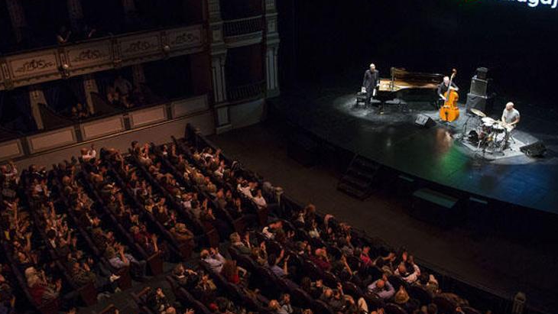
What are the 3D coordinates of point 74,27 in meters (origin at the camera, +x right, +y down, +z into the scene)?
(-5.85, -3.72, 14.26)

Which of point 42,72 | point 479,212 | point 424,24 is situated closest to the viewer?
point 479,212

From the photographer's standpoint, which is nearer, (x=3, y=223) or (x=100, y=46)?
(x=3, y=223)

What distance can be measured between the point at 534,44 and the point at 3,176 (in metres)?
14.8

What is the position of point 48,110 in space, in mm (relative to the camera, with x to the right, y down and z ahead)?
(-6223, -1259, 13502)

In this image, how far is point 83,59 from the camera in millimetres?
13332

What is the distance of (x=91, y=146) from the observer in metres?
14.0

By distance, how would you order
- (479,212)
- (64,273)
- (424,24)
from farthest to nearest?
(424,24) → (479,212) → (64,273)

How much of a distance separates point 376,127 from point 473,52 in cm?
511

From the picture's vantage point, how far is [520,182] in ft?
36.2

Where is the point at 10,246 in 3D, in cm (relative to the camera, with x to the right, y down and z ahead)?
(-506, 168, 945)

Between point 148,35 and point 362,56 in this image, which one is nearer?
point 148,35

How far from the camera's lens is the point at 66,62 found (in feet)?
42.8

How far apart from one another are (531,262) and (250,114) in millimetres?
9458

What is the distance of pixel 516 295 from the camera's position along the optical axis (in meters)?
7.98

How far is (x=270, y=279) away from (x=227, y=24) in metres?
8.92

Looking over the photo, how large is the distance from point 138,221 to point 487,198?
287 inches

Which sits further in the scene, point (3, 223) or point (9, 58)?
point (9, 58)

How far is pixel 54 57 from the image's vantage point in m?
12.9

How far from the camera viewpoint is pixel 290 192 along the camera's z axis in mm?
12554

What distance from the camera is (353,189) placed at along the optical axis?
12.3m

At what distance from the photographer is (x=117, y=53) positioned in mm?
13767

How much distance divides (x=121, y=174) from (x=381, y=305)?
720cm
